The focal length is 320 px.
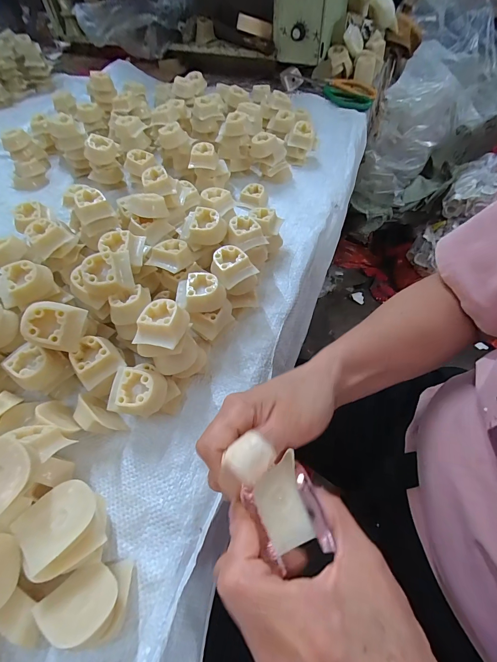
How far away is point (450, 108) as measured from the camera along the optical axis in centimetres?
106.5

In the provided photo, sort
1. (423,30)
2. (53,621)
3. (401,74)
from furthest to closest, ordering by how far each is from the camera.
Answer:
1. (423,30)
2. (401,74)
3. (53,621)

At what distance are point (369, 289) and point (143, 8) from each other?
1086mm

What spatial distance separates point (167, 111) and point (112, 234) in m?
0.275

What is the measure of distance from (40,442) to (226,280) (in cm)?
19.7

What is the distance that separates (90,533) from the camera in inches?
8.23

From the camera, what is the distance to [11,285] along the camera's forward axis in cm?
28.9

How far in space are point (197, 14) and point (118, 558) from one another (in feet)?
3.230

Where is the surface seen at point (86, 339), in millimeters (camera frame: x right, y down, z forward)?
(-144, 8, 281)

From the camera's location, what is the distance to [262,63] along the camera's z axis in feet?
2.241

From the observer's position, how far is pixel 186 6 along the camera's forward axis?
692 millimetres

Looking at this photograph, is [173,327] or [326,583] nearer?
[326,583]

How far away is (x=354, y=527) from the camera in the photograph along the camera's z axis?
0.574 ft

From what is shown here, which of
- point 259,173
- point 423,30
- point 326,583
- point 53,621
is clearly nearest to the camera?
point 326,583

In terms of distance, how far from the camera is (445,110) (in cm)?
106.0

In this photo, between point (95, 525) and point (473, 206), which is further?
point (473, 206)

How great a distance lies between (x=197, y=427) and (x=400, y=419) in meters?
0.238

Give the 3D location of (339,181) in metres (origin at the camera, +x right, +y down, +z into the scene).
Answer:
(0.143, -0.235, 0.498)

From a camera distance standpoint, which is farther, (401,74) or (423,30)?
(423,30)

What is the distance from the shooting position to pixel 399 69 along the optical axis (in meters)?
0.977

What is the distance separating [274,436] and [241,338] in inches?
6.51

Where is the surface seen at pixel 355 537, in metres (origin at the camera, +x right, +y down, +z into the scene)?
(0.058, 0.111, 0.170)

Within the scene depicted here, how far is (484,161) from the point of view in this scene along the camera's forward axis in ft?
3.648
